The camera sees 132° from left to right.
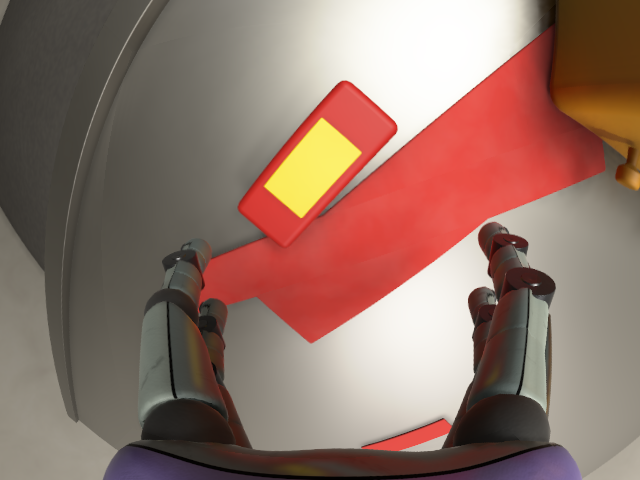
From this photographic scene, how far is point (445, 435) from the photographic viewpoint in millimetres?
327

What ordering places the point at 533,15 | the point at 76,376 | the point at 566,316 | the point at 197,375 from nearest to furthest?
the point at 197,375 → the point at 533,15 → the point at 566,316 → the point at 76,376

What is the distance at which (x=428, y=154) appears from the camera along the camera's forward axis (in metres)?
0.185

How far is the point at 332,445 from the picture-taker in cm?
35.9

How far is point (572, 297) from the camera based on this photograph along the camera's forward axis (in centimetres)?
21.8

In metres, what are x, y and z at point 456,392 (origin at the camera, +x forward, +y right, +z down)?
(0.284, 0.171, 0.192)

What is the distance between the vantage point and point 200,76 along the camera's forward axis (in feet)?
0.606

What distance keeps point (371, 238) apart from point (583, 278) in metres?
0.255

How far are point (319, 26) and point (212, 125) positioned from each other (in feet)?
0.374

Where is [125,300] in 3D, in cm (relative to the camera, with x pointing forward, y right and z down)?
(29.0, -24.9, 7.7)

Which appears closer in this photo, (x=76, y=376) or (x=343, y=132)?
(x=343, y=132)

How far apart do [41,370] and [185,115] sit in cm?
207.5

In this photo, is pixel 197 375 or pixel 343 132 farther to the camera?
pixel 343 132

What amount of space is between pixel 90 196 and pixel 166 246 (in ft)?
0.404

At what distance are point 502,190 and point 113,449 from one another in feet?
6.910

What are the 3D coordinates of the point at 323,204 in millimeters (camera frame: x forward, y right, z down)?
(185, 2, -24)

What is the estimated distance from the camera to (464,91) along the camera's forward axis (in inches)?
6.61

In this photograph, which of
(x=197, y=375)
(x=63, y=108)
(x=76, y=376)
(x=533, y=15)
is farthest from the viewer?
(x=63, y=108)

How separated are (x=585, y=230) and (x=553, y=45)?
179mm

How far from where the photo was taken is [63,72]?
0.845m

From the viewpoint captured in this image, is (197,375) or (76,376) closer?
(197,375)

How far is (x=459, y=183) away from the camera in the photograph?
190mm

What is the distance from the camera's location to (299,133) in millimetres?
169
